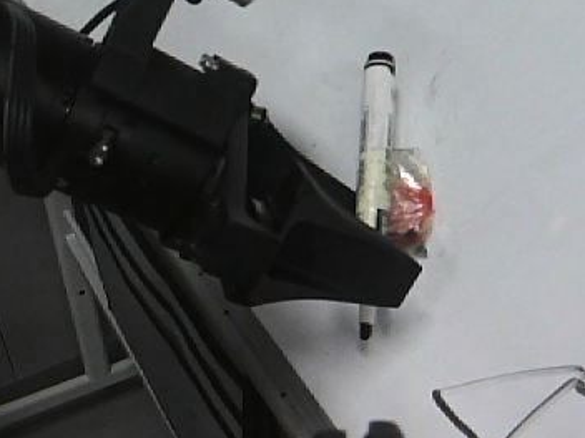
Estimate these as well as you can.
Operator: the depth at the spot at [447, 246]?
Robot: It's about 36.0 centimeters away.
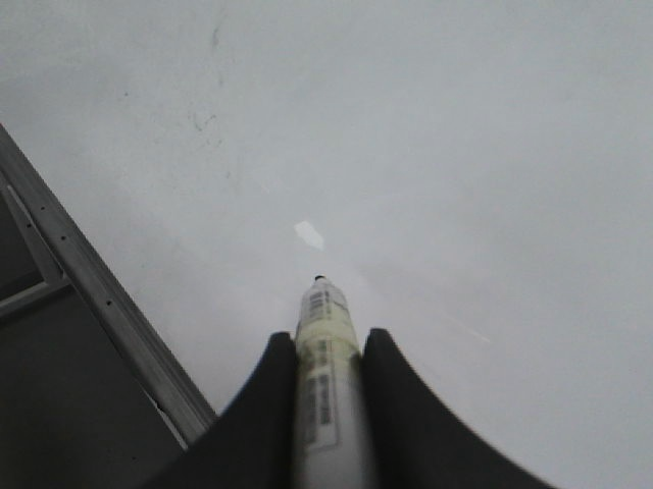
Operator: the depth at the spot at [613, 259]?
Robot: It's about 18.2 centimeters away.
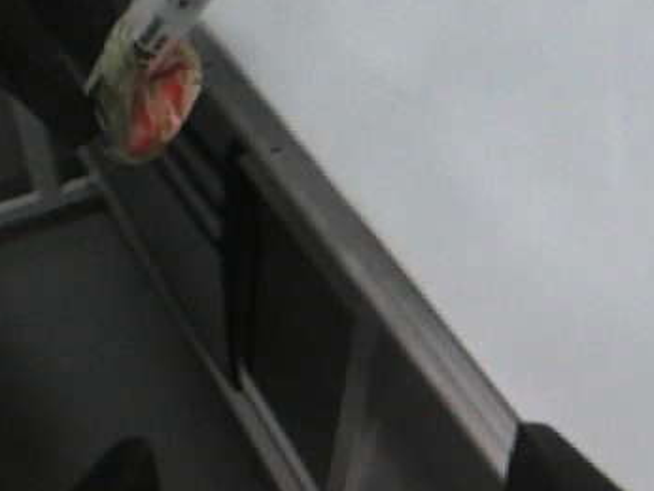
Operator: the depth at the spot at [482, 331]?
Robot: It's about 33.2 centimeters away.
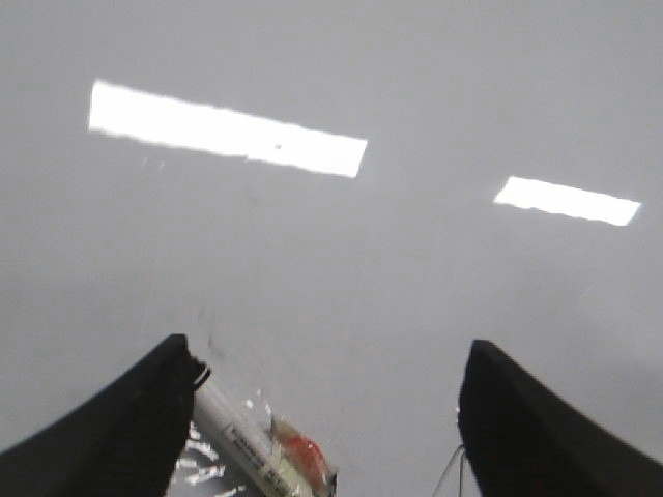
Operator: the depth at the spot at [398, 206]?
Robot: It's about 29.5 centimeters away.
